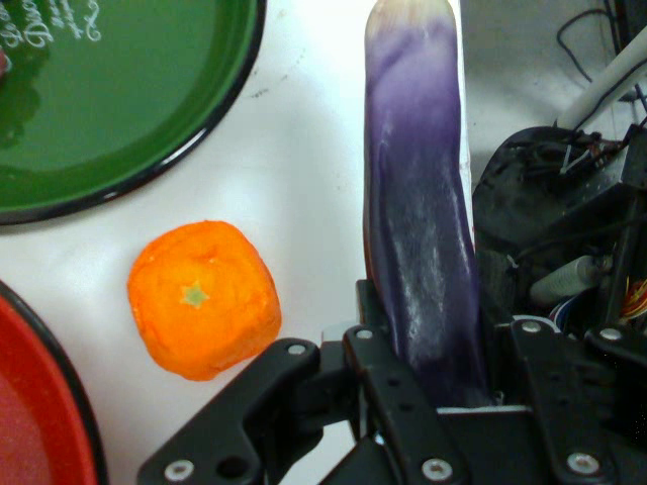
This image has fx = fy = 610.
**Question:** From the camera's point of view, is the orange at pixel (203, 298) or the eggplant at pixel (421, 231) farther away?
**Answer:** the orange

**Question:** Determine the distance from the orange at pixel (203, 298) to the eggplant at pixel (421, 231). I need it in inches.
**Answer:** 3.6 in

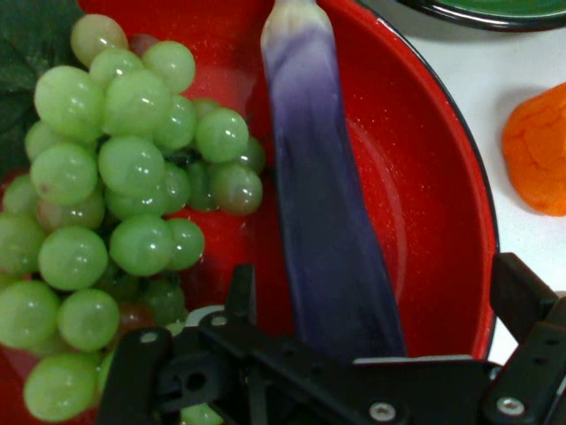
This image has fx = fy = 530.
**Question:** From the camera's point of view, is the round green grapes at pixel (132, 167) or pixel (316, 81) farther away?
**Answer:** pixel (316, 81)

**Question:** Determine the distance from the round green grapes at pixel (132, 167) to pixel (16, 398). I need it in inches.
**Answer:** 4.3 in

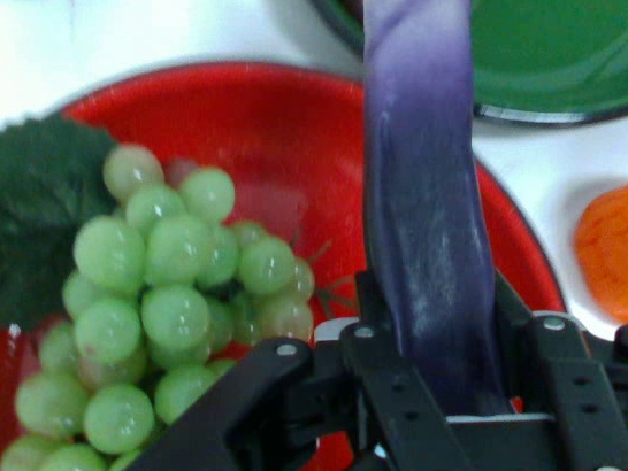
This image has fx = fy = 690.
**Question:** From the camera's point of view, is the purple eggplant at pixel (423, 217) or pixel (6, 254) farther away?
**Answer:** pixel (6, 254)

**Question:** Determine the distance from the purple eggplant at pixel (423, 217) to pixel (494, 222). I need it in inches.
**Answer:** 4.0 in

